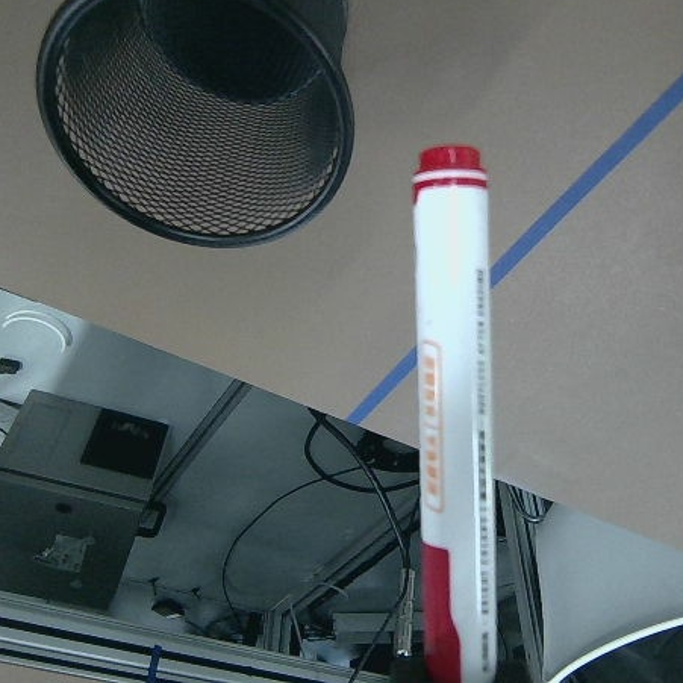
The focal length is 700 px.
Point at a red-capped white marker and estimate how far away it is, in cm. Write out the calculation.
Location: (450, 179)
Endpoints: (420, 415), (489, 413)
Size in pixels = √((489 − 420)² + (415 − 413)²) = 69 px
True size ≈ 1.3 cm
Depth = focal length × true size ÷ size in pixels = 700 × 1.3 ÷ 69 = 13.2 cm
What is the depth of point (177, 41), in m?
0.293
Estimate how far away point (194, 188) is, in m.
0.256
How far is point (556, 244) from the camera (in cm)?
37.6
